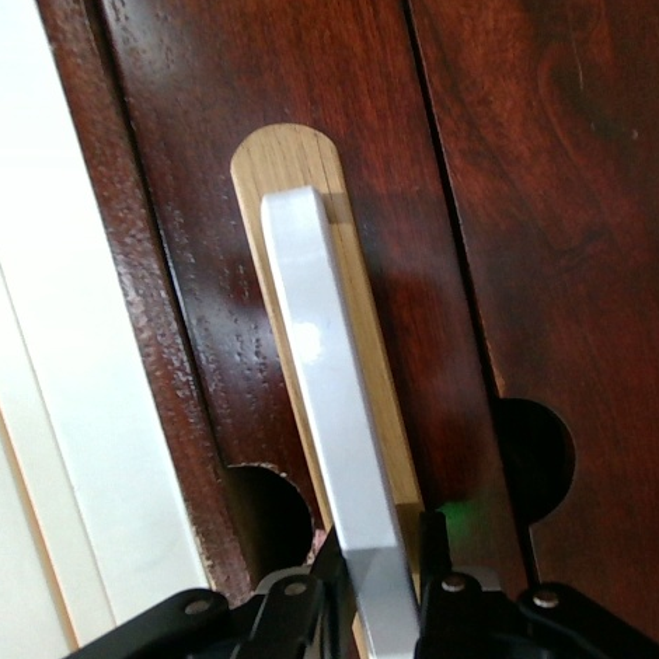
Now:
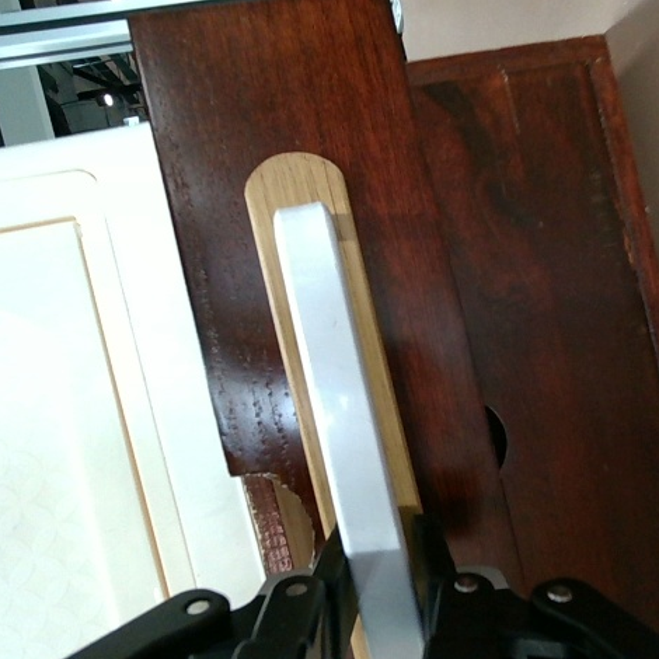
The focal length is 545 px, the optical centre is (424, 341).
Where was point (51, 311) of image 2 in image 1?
out of view
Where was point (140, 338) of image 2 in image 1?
[23, 309]
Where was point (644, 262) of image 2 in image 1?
out of view
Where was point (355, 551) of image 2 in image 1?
moved
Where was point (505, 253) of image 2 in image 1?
[580, 178]
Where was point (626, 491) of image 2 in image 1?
out of view
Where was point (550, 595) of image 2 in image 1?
on the gripper
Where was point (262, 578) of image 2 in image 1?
hidden
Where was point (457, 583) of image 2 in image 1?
on the gripper
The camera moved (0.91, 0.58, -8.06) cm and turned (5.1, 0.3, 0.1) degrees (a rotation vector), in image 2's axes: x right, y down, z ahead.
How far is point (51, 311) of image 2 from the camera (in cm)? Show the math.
In image 1: out of view, so can't triangulate
Depth by eye ≈ 22.4 cm
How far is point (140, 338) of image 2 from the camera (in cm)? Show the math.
In image 1: (23, 309)
Lens distortion: small
Corrected for the turn = (23, 309) rotated by (-5.1, -0.3, -0.1) degrees = (19, 358)
Shift in x = 19 − 140 = -121 px
Pixels from centre = 19 − 424 = -405 px
Depth = (focal length × move right − pixels from centre × move ahead) ÷ shift = (545 × 0.91 − (-405) × (-8.06)) ÷ (-121) = (495.95 − 3264.3) ÷ (-121) = -2768.35 ÷ (-121) = 22.9 cm
